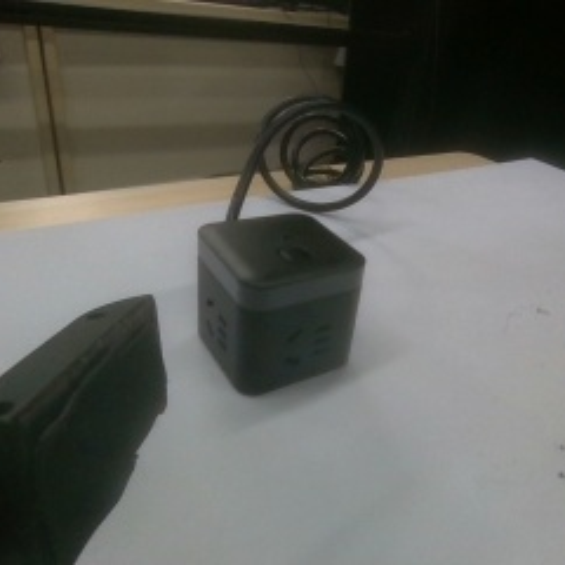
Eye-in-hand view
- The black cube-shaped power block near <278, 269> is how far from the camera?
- 21 cm
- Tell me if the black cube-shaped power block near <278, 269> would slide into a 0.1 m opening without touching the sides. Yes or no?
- Yes
